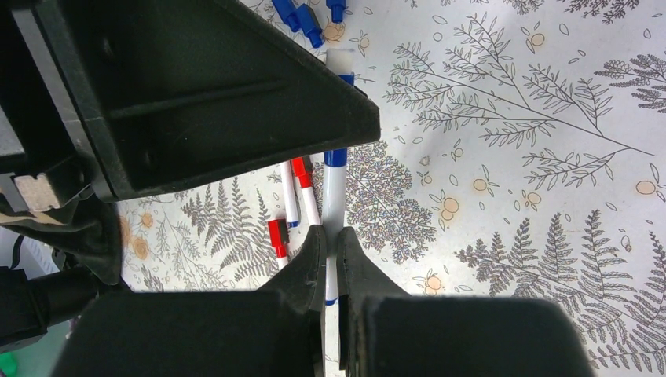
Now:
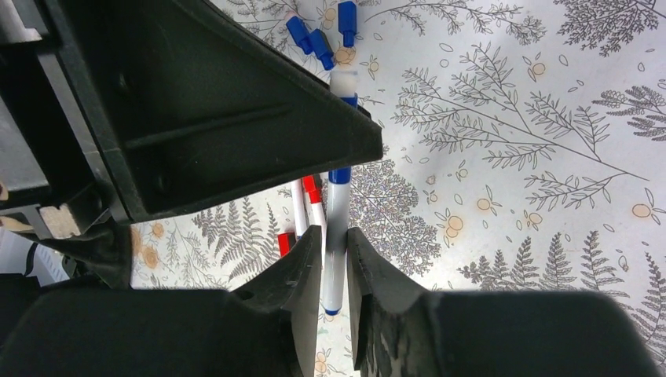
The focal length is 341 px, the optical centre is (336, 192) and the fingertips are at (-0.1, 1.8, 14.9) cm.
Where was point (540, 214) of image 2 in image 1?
[539, 193]
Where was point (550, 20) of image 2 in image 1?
out of view
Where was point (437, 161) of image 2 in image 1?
[431, 141]
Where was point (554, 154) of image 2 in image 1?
[553, 130]
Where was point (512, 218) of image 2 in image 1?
[510, 199]
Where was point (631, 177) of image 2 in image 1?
[635, 152]
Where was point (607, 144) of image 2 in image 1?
[610, 118]
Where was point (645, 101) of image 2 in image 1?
[651, 71]
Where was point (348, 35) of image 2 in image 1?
[336, 10]
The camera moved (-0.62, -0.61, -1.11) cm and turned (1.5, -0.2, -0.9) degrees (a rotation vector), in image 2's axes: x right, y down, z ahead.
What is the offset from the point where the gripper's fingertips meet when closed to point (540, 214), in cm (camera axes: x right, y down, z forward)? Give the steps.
Same point in image 1: (539, 193)
Lens distortion: small
With the camera's turn undone = (539, 193) rotated by (-1.5, 0.2, 0.9) degrees = (541, 205)
Disparity in y = 205 - 214 = -9 px, too small to triangulate
Depth: about 22.8 cm
Right of the camera: about 13.8 cm
Down from the camera: about 1.5 cm
Offset = (right, down, depth) - fingertips = (13.8, 1.5, 22.8) - (-0.1, 1.8, 14.9) = (13.9, -0.3, 7.9) cm
If I closed now, would that point be between the fingertips? no
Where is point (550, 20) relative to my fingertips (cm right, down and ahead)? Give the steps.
Same point in image 1: out of view, so can't triangulate
Depth: about 21.9 cm
Right of the camera: about 14.0 cm
Down from the camera: about -11.2 cm
Offset = (right, down, depth) - fingertips = (14.0, -11.2, 21.9) - (-0.1, 1.8, 14.9) = (14.1, -13.0, 7.0) cm
If I closed now, would that point be between the fingertips? no
